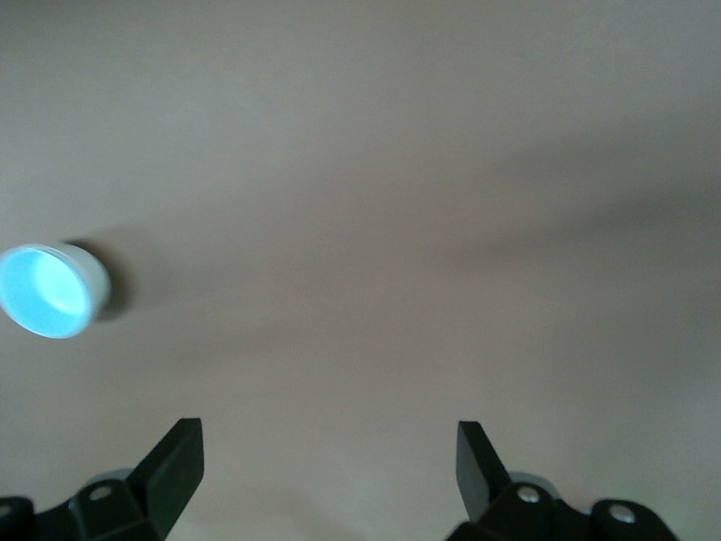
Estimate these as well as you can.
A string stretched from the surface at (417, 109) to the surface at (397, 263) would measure 17.7 centimetres.
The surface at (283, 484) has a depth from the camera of 66.9 centimetres.
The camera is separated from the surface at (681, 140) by 45.1 centimetres.
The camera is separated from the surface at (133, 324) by 60.6 centimetres.
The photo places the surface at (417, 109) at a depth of 47.1 centimetres.
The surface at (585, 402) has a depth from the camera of 56.4 centimetres.
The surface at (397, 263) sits 53.2 centimetres from the camera.
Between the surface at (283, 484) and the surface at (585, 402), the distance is 45.4 centimetres.
